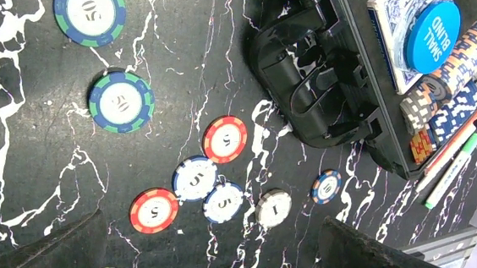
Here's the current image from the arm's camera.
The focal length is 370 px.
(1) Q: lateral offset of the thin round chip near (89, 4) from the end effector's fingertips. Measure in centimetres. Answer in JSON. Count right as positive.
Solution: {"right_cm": -6.9}
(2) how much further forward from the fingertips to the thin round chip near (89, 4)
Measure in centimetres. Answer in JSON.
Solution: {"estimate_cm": 12.3}
